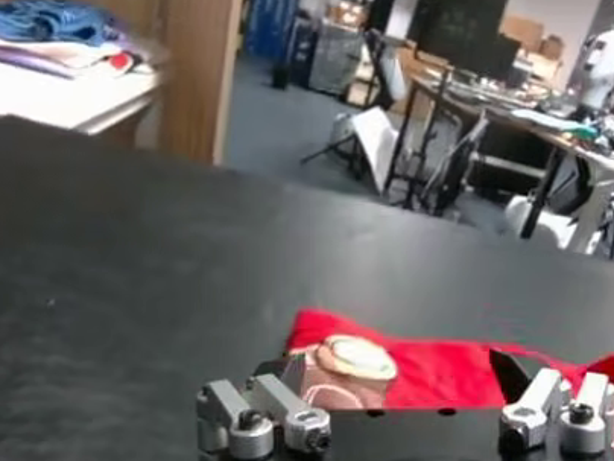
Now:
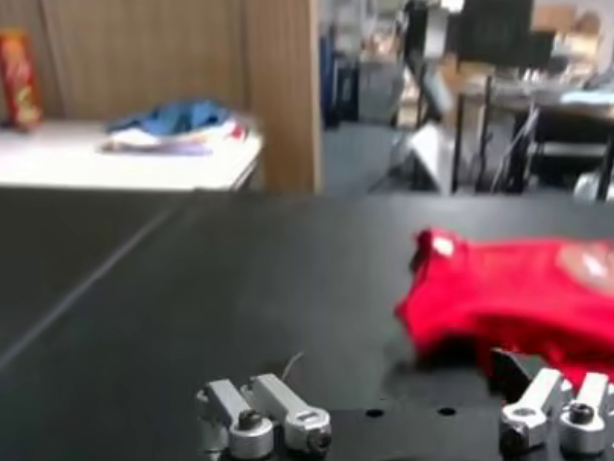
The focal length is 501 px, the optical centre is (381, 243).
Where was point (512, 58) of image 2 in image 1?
[473, 59]
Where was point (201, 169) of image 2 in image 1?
[46, 94]
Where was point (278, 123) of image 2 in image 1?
[191, 63]
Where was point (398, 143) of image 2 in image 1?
[343, 120]
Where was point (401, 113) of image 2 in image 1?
[353, 88]
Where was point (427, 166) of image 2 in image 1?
[366, 151]
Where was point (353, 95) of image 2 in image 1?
[308, 58]
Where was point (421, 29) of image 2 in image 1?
[388, 5]
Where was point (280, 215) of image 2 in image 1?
[110, 182]
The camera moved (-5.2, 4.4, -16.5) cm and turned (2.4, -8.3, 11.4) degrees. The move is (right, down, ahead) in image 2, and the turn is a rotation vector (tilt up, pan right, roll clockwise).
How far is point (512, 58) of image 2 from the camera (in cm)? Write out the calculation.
In image 1: (473, 59)
Lens distortion: small
Without the rotation = (473, 59) rotated by (-2.4, 8.3, -11.4) degrees = (511, 55)
Parallax in y = 55 − 58 = -3 px, too small to triangulate
Estimated depth ≈ 219.8 cm
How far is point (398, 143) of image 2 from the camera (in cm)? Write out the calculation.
In image 1: (343, 120)
Lens distortion: small
Without the rotation = (343, 120) rotated by (-2.4, 8.3, -11.4) degrees = (394, 145)
Parallax in x = 394 − 398 = -4 px, too small to triangulate
Estimated depth ≈ 417.8 cm
